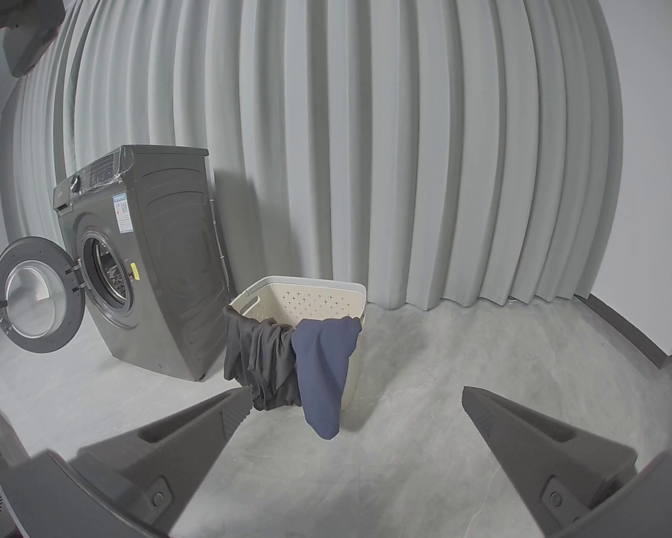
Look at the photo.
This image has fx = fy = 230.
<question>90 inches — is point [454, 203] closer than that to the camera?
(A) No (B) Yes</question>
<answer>B</answer>
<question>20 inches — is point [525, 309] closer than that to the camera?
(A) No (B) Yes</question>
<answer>A</answer>
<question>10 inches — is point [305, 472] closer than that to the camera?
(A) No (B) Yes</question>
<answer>A</answer>
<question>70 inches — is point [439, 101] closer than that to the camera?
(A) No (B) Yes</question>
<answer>B</answer>
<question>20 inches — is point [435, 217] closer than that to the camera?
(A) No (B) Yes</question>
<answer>A</answer>
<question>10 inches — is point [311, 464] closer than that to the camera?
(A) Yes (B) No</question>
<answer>B</answer>
